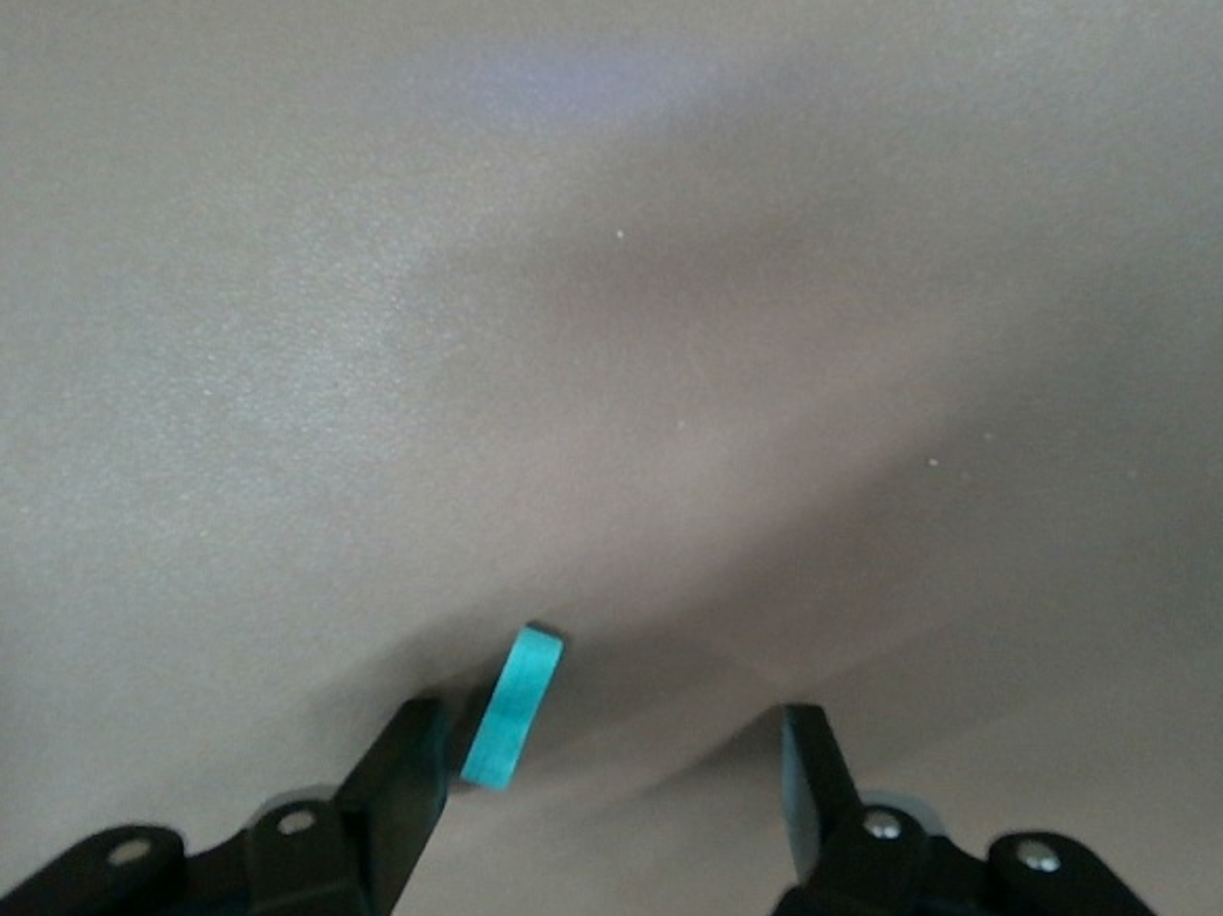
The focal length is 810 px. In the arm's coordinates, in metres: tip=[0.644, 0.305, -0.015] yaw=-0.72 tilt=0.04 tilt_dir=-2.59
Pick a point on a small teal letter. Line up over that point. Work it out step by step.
Small teal letter: at (514, 710)
Spot straight below the gripper: (619, 739)
Error right in the image ≈ -0.017 m
Error up in the image ≈ 0.017 m
Image right, in the arm's axes = (cos(yaw), sin(yaw)) = (cos(-0.72), sin(-0.72)) = (0.752, -0.659)
Image up, in the arm's axes = (-sin(yaw), cos(yaw)) = (0.659, 0.752)
Move = error right × image right + error up × image up = -0.017 × (0.752, -0.659) + 0.017 × (0.659, 0.752) = (-0.002, 0.024) m
New position = tip + move = (0.644, 0.305) + (-0.002, 0.024) = (0.642, 0.329) m
Length of the move = √((-0.002)² + 0.024²) = 0.024 m
Already lined up (within 0.02 m)? 0.024 ≥ 0.02, so no
